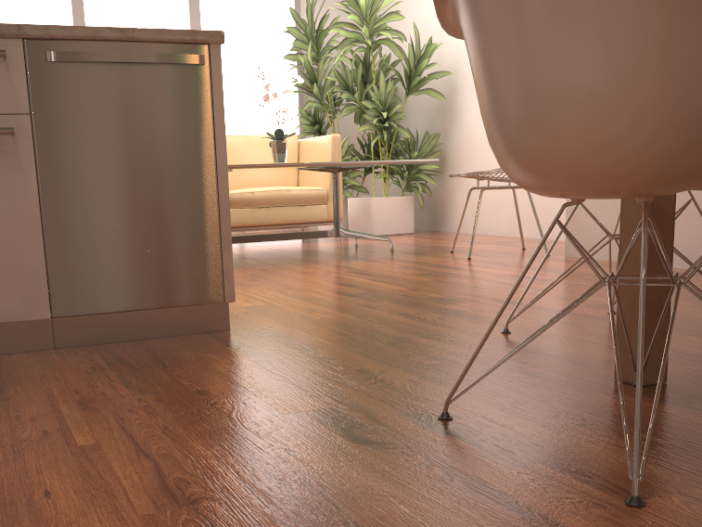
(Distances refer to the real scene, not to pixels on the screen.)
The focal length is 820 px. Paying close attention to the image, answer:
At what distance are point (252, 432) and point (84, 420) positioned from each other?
1.20 ft

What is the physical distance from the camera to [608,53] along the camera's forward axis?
3.74 feet

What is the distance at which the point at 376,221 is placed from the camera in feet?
22.0

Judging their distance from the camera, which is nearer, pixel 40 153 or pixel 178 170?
pixel 40 153

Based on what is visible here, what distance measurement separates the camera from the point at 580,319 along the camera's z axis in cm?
259

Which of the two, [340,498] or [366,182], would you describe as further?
[366,182]

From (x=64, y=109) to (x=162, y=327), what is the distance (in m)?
0.68

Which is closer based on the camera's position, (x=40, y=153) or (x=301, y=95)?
(x=40, y=153)

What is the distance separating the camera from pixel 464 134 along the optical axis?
669cm

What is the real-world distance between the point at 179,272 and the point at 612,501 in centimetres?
164

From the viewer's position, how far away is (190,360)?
7.02 feet

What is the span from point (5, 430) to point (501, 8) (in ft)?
3.81

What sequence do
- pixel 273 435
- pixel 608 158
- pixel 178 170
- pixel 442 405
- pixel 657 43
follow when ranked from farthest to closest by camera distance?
pixel 178 170 → pixel 442 405 → pixel 273 435 → pixel 608 158 → pixel 657 43

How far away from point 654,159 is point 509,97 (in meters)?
0.24

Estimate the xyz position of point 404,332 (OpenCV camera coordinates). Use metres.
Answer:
(0.16, 0.21, 2.45)

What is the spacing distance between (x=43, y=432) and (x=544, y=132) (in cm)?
105

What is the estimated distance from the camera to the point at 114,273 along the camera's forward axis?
2390 mm

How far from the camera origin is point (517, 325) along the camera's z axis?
8.27ft

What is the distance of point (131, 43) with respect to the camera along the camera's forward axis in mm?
2371

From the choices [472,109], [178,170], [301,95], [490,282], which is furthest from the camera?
[301,95]

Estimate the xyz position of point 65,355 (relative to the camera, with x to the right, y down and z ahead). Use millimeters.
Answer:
(-801, 257, 2248)

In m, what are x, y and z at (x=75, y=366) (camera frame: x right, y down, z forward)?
(-0.73, 0.27, 2.11)

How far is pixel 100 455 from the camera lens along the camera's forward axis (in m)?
1.38
